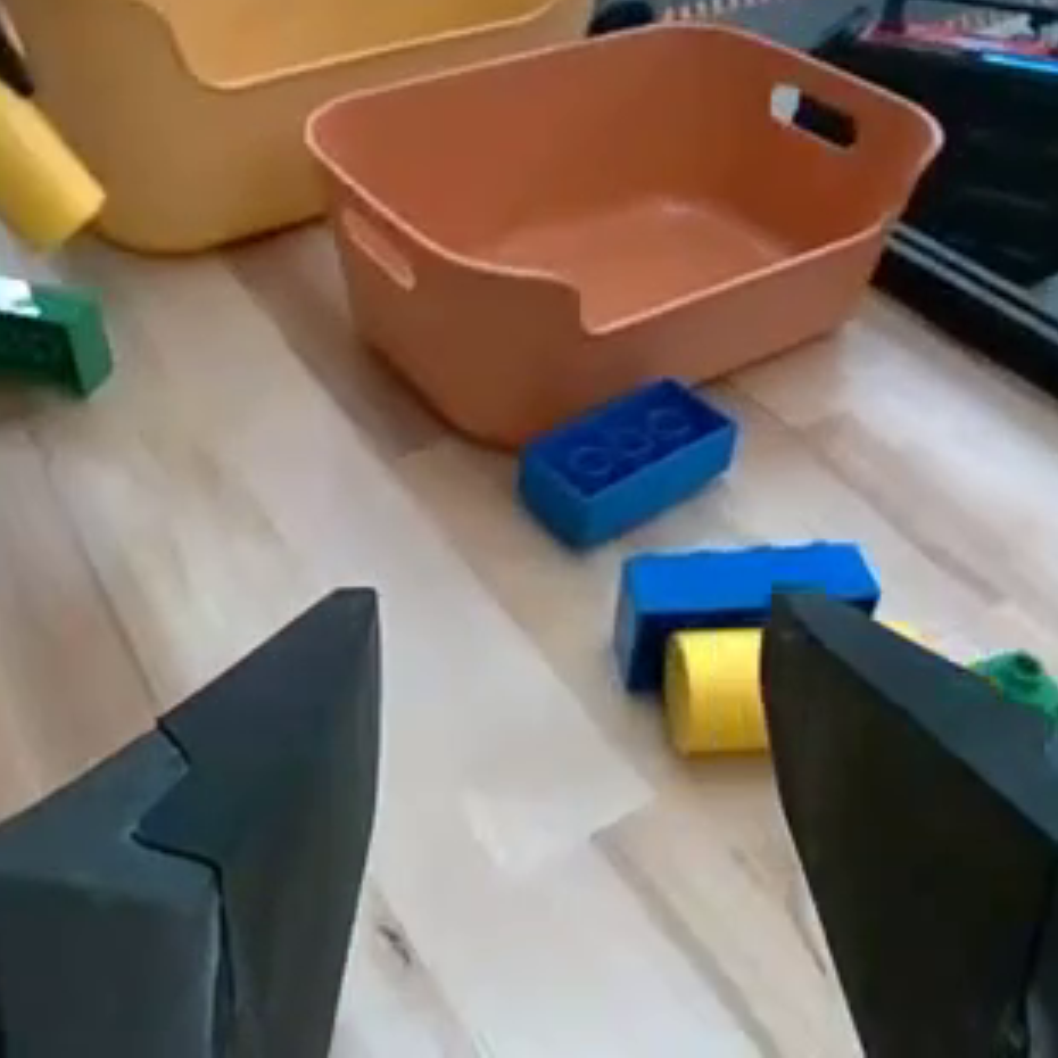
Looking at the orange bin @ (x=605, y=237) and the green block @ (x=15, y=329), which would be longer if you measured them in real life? The orange bin.
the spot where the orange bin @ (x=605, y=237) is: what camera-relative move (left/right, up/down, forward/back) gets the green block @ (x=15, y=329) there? Right: 220 mm / up: 50 mm / forward: 94 mm.
